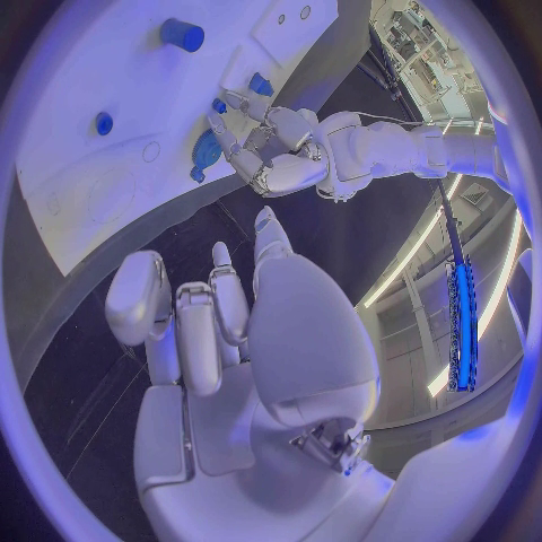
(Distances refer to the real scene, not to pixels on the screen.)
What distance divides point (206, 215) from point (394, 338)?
3.00m

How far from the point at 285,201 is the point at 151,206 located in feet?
2.40

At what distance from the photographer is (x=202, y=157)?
203 mm

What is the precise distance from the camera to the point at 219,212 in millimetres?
832

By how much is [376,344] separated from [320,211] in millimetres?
2191

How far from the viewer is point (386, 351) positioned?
6.461 feet

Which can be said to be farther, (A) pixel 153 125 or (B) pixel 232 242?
(B) pixel 232 242

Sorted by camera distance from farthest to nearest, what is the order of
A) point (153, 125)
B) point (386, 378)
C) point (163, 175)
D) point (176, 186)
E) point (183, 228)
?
1. point (386, 378)
2. point (183, 228)
3. point (176, 186)
4. point (163, 175)
5. point (153, 125)

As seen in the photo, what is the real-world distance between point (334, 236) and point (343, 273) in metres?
0.23

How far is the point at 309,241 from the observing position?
0.89 m

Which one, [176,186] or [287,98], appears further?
[287,98]

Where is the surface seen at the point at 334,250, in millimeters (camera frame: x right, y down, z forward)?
(431, -100, 893)

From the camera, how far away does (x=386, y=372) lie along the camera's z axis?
179.8 cm

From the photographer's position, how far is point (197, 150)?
18.9 centimetres

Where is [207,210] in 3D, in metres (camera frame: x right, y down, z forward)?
(-0.315, -0.258, 0.772)

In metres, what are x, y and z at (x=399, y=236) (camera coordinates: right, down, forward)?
(0.866, -0.174, 0.759)

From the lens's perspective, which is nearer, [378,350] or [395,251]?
[395,251]

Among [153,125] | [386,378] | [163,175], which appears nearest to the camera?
[153,125]

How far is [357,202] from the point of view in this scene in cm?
74.2

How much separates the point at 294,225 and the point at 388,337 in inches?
101.12

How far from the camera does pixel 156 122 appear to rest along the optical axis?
0.355 ft

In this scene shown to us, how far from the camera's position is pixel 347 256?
89.7cm

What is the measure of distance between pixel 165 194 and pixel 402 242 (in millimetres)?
1217
